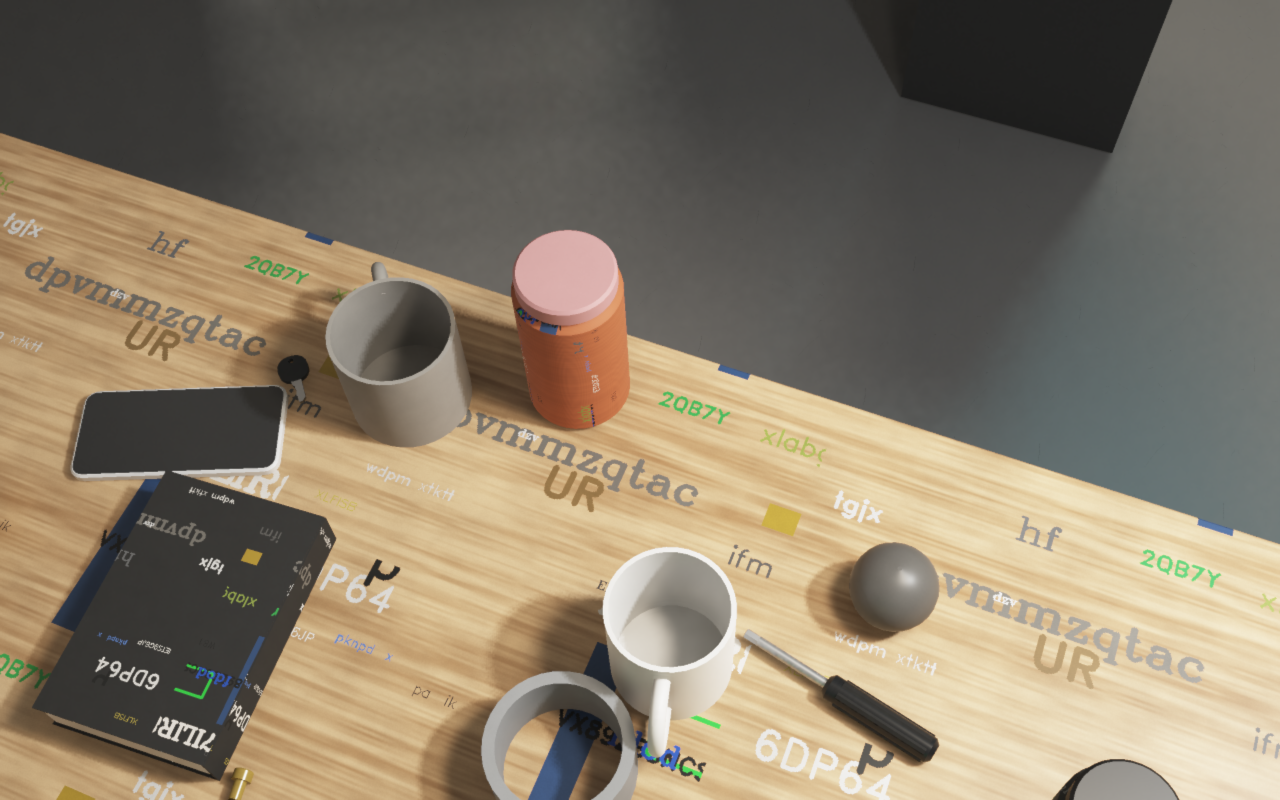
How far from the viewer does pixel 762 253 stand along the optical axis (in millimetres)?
2055

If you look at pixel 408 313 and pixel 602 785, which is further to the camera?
pixel 408 313

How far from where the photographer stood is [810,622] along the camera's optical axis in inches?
35.34

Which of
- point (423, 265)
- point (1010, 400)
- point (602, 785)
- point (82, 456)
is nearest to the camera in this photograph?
point (602, 785)

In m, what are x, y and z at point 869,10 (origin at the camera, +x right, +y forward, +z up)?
(0.385, 2.309, 0.654)

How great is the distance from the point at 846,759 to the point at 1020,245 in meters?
1.353

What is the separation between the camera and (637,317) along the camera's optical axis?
2002mm

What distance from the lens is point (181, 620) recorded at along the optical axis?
0.876 metres

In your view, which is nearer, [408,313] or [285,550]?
[285,550]

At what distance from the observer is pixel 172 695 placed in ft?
2.790

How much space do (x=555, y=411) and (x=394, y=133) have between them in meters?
1.358

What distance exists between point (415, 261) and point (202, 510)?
1.186 m

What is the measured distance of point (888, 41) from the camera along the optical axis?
2.271m

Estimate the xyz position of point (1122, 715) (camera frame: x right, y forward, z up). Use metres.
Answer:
(0.302, 0.860, -0.197)

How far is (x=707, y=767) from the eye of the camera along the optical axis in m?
0.851

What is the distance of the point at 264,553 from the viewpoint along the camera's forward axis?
2.947ft

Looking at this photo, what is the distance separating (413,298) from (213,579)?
0.762ft
